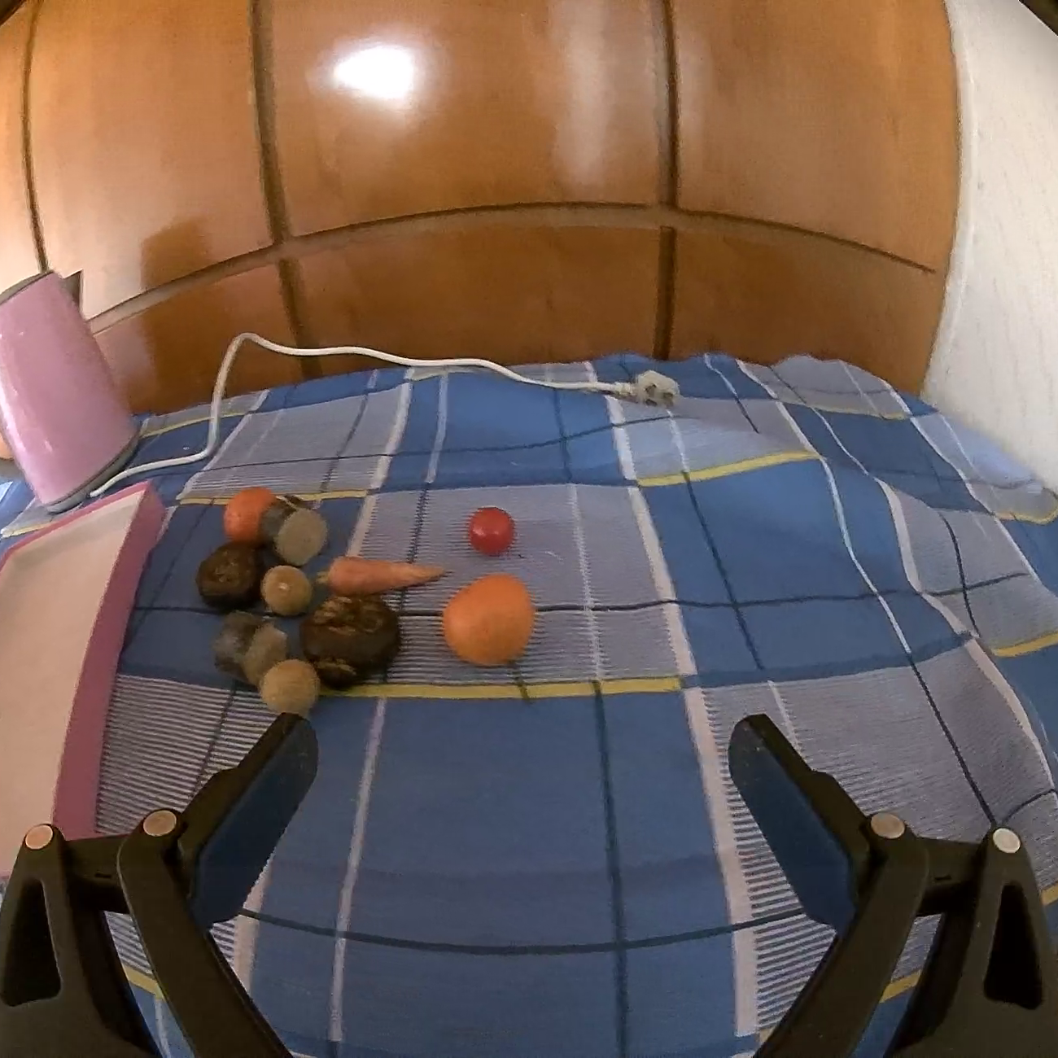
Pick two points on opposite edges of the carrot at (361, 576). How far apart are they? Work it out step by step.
True size ≈ 5.1 cm
Edge pixels: (325, 573), (423, 583)
Apparent size = √((423 − 325)² + (583 − 573)²) = 99 px
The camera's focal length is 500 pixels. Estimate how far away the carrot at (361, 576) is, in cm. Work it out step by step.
Depth = focal length × true size / apparent size = 500 × 5.1 / 99 = 25.8 cm
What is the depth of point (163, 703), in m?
0.198
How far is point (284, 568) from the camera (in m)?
0.239
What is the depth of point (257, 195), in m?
0.343
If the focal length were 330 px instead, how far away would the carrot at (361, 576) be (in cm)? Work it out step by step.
Depth = focal length × true size / apparent size = 330 × 5.1 / 99 = 17.0 cm
